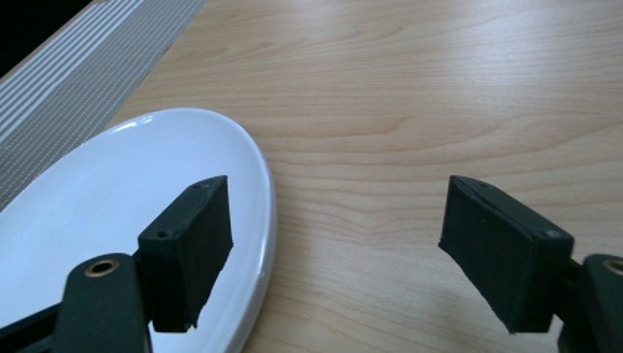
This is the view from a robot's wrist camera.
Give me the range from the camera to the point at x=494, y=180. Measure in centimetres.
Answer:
15.3
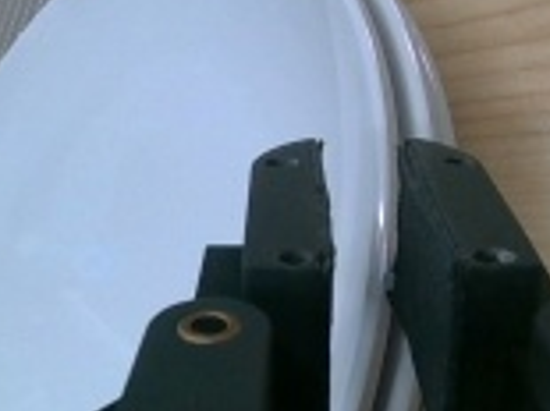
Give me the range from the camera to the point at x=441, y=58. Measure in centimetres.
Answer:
15.7
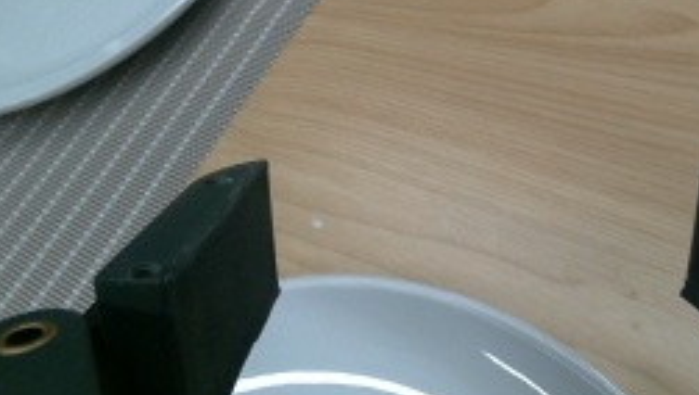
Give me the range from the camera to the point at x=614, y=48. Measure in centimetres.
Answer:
18.3
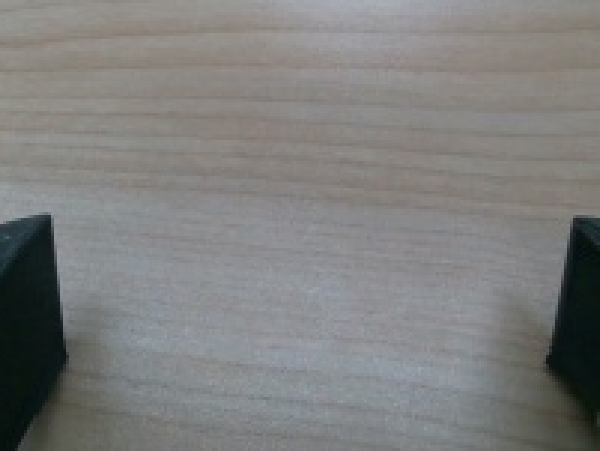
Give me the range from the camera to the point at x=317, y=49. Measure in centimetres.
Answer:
13.4
